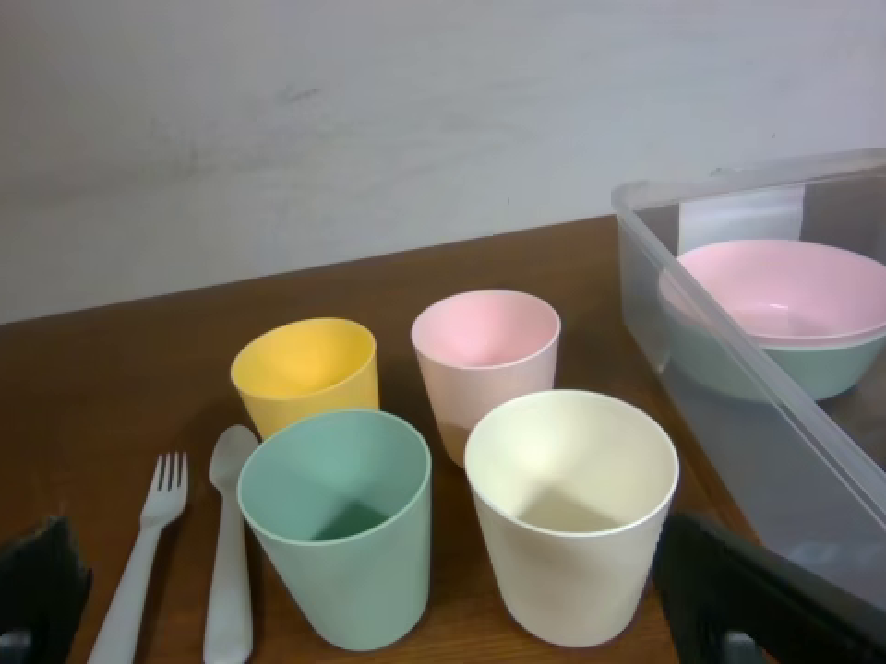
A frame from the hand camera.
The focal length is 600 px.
- Which half of the frame is the worse place to drop a tool that must not touch the pale yellow cup at (303,369), right or left?
- left
- Which way, right or left, should the container at (840,467) be pushed, as seen from the camera, to bring it to the middle of the picture?
- left
